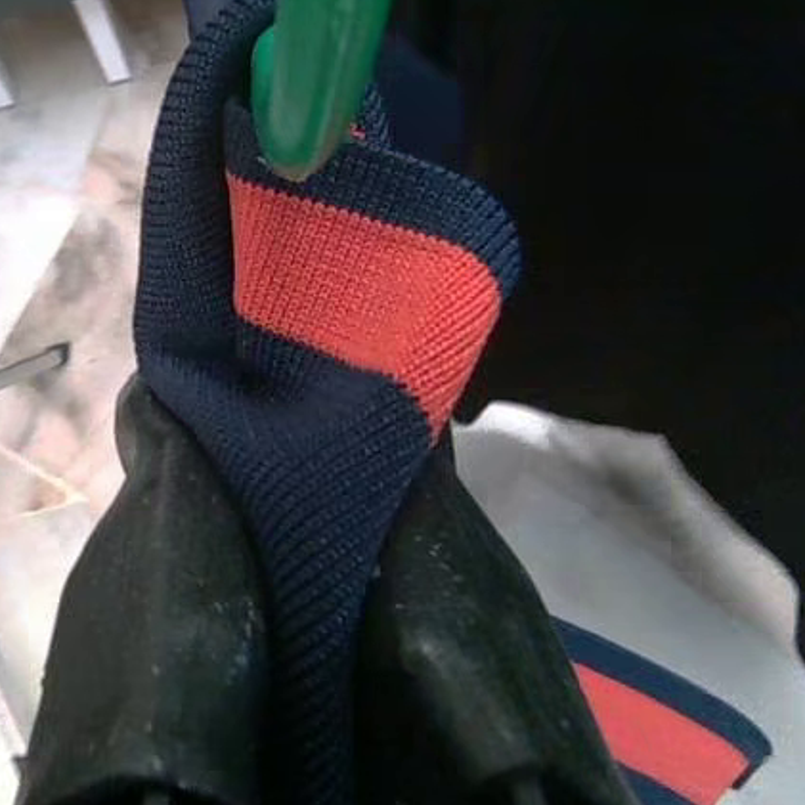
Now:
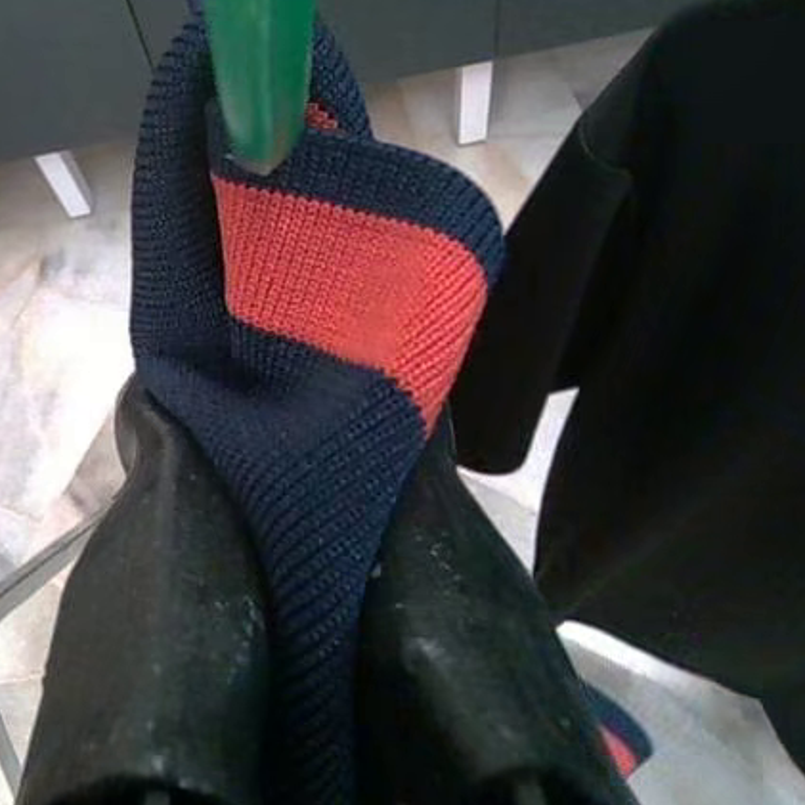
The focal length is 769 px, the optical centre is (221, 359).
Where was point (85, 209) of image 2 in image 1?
[7, 100]
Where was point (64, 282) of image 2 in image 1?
out of view
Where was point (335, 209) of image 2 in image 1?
moved
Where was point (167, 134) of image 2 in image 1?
on the gripper
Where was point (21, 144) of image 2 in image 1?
out of view
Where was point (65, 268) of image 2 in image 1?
out of view
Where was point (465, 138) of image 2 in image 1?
hidden
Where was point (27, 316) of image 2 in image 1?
out of view
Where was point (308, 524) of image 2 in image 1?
on the gripper
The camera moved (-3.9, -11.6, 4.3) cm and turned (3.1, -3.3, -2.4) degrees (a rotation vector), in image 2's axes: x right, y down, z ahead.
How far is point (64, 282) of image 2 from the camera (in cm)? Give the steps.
Same point in image 1: out of view, so can't triangulate
Estimated depth ~ 109.3 cm
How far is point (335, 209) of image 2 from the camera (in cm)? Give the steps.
Same point in image 1: it moved, so can't triangulate
Estimated depth ~ 7.0 cm
